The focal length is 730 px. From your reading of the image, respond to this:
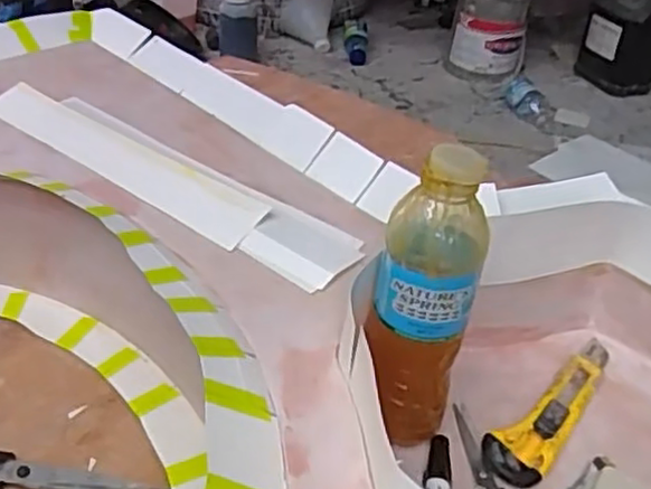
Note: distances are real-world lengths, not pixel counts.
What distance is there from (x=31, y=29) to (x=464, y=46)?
1.16 meters

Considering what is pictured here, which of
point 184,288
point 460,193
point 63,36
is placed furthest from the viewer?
point 63,36

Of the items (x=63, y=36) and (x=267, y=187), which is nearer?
(x=267, y=187)

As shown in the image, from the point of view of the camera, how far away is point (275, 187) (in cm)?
64.0

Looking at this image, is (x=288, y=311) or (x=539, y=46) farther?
(x=539, y=46)

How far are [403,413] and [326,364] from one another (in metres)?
0.07

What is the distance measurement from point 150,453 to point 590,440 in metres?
0.32

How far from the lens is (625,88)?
5.992ft

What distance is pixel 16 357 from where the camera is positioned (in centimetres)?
62.7

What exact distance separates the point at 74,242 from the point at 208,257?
173 millimetres

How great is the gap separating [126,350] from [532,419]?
1.082ft

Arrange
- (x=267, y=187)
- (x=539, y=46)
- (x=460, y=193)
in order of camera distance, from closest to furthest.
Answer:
(x=460, y=193) → (x=267, y=187) → (x=539, y=46)

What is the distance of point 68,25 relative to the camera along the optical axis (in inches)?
34.35

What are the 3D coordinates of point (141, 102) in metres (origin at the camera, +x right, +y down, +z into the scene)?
(-0.195, -0.150, 0.745)

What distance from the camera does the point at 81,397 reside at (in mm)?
601

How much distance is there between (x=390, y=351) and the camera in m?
0.50

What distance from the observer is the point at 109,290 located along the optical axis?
655mm

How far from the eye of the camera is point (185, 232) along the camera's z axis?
58.1cm

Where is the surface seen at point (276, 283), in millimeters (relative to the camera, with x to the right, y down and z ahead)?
(-37, 28, 542)

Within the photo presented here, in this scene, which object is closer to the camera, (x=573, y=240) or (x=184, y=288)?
(x=184, y=288)

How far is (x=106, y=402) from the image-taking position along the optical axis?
1.975ft

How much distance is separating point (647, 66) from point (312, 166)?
4.548 feet

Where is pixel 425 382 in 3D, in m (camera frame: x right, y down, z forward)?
(0.061, 0.087, 0.504)
